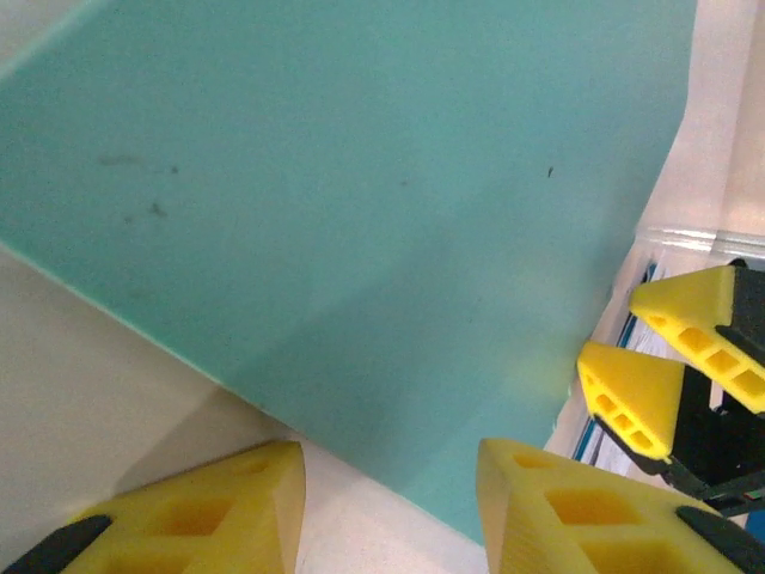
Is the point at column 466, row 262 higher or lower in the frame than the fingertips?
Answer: higher
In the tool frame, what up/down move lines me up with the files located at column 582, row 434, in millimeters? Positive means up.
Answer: -146
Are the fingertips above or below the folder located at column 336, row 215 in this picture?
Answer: below
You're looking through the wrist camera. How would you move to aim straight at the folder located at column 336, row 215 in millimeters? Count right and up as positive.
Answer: (-10, 47)
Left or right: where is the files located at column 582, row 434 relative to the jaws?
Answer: right
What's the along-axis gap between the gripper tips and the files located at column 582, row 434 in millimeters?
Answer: 164
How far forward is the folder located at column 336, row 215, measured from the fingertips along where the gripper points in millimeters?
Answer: 12
